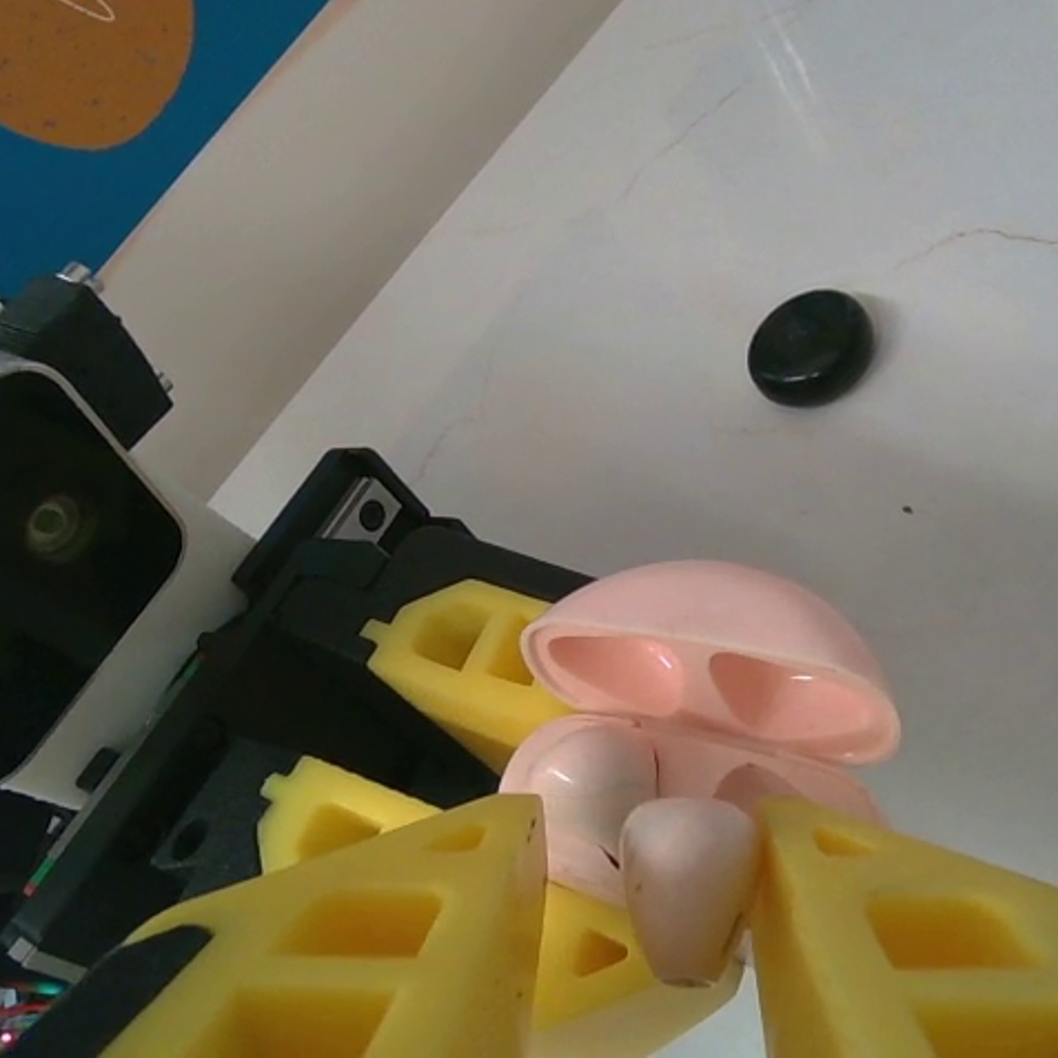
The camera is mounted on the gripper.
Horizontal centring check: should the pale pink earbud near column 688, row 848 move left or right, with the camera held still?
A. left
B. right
A.
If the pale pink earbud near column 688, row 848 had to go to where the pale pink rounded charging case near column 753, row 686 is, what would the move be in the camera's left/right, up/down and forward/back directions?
0.009 m to the right / 0.009 m up / 0.027 m forward.
